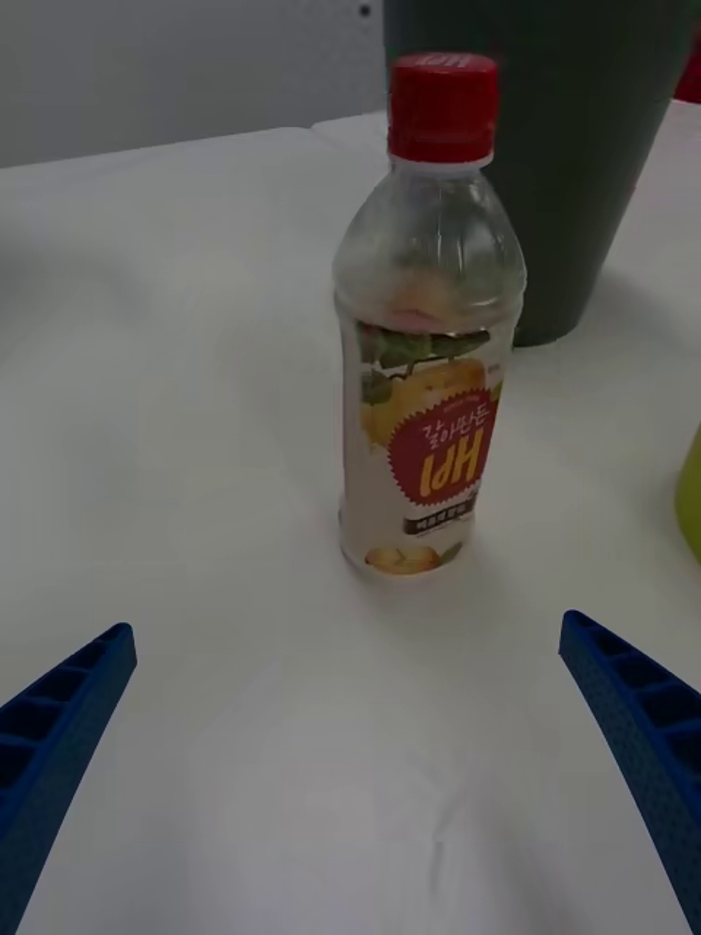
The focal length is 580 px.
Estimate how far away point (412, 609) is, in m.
0.27
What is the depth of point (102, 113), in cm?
86.9
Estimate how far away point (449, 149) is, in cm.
15.9
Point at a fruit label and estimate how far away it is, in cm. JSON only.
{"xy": [416, 433], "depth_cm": 21.0}
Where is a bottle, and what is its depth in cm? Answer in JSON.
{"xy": [430, 294], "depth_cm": 17.6}
